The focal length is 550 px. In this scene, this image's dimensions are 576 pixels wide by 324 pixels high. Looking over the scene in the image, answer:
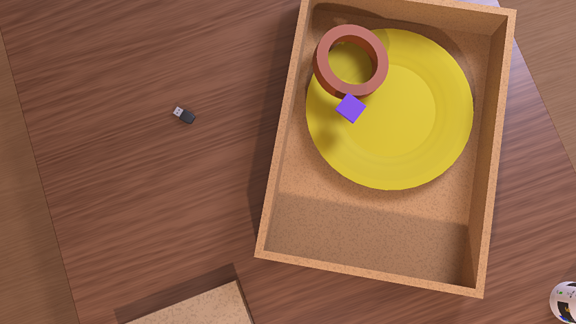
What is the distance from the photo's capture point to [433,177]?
0.793 m

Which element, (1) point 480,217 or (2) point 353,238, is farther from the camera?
(2) point 353,238

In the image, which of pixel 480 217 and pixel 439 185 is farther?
pixel 439 185

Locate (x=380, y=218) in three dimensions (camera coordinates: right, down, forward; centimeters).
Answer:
(13.5, 8.2, 80.3)

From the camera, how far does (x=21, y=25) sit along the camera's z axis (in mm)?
876

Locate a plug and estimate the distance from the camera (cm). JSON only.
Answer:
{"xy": [184, 115], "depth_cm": 83.4}

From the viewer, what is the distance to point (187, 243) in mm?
810

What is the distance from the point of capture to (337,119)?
0.824 meters

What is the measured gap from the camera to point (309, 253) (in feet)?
2.620

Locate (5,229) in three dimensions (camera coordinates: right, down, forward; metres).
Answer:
(-0.796, 0.189, 1.554)

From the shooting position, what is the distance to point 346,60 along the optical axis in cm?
83.2

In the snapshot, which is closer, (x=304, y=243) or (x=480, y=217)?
(x=480, y=217)

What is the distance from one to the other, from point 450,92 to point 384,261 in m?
0.267

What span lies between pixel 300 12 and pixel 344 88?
0.125m

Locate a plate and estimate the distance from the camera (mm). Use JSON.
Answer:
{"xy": [396, 114], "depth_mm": 824}

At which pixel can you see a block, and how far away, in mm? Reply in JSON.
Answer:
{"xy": [350, 107], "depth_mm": 761}

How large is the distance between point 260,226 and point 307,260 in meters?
0.077

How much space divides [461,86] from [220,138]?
0.366 m

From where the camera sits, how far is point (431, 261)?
2.594 ft

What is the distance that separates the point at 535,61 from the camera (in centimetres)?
158.1
